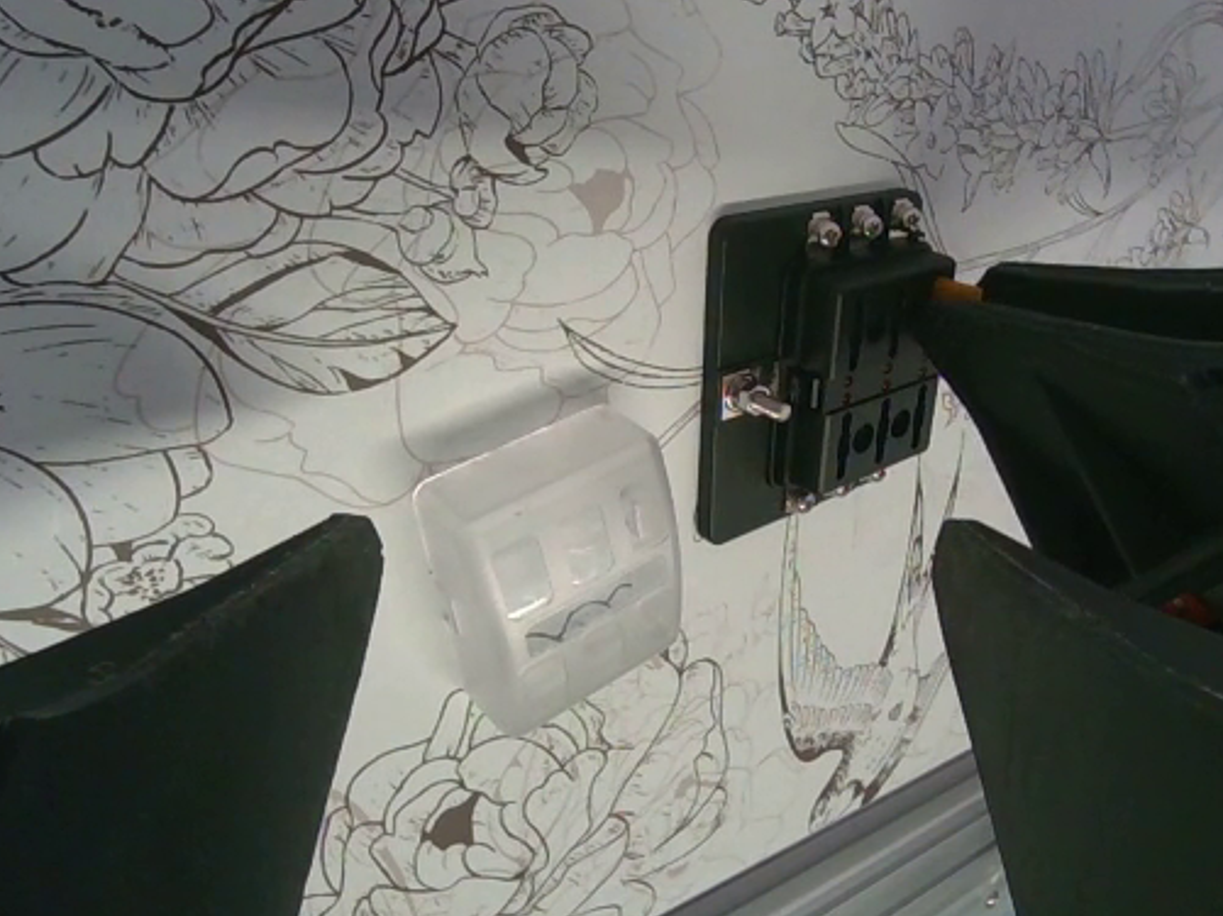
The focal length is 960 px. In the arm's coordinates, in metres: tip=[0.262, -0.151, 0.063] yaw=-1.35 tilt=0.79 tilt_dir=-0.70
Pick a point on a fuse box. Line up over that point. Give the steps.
Fuse box: at (743, 321)
Where the gripper would land: (453, 415)
Gap right in the image ≈ 0.072 m
Gap up in the image ≈ 0.006 m
Image right, in the arm's axes = (cos(yaw), sin(yaw)) = (cos(-1.35), sin(-1.35)) = (0.219, -0.976)
Image up, in the arm's axes = (-sin(yaw), cos(yaw)) = (0.976, 0.219)
Move = gap right × image right + gap up × image up = 0.072 × (0.219, -0.976) + 0.006 × (0.976, 0.219) = (0.022, -0.069) m
Goal = tip + move = (0.262, -0.151) + (0.022, -0.069) = (0.284, -0.220) m
Distance to move = √(0.022² + (-0.069)²) = 0.072 m
Lined up before the move (within 0.02 m)? 0.072 ≥ 0.02, so no
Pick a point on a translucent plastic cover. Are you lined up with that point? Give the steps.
Translucent plastic cover: at (548, 567)
Where the gripper would land: (453, 415)
Gap right in the image ≈ 0.006 m
Gap up in the image ≈ -0.026 m
Image right, in the arm's axes = (cos(yaw), sin(yaw)) = (cos(-1.35), sin(-1.35)) = (0.219, -0.976)
Image up, in the arm's axes = (-sin(yaw), cos(yaw)) = (0.976, 0.219)
Move = gap right × image right + gap up × image up = 0.006 × (0.219, -0.976) + (-0.026) × (0.976, 0.219) = (-0.024, -0.012) m
Goal = tip + move = (0.262, -0.151) + (-0.024, -0.012) = (0.238, -0.163) m
Distance to move = √((-0.024)² + (-0.012)²) = 0.027 m
Lined up (within 0.02 m)? 0.027 ≥ 0.02, so no
